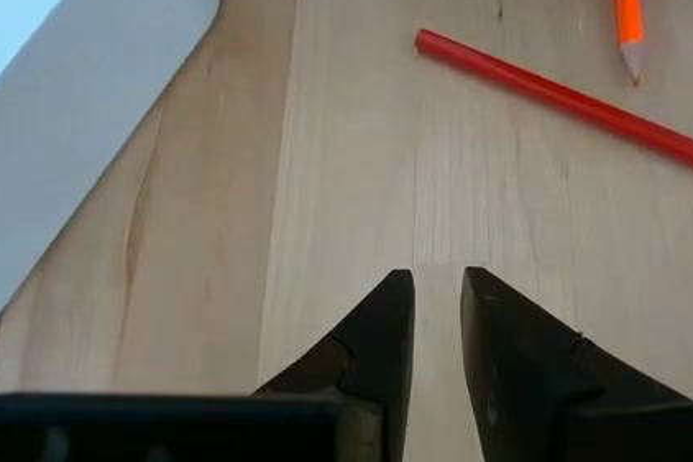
* **horizontal and vertical end effector correction for the red pencil near (649, 137):** right: 6.8 centimeters, up: 1.9 centimeters
* **fingertips to the red pencil near (649, 137) along approach axis:** 6.1 centimeters
